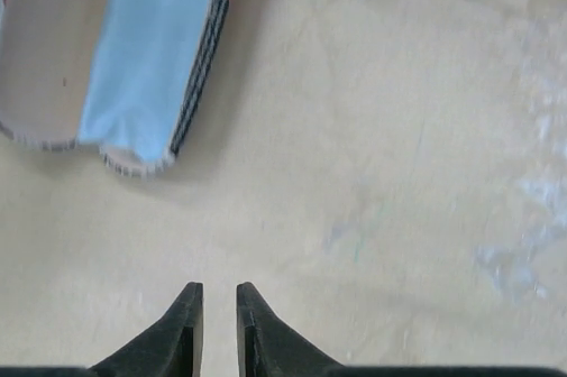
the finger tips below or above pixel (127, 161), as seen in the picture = Below.
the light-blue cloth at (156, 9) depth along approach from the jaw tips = 5.5 inches.
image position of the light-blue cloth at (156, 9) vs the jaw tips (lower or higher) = Higher.
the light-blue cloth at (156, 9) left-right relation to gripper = Left.
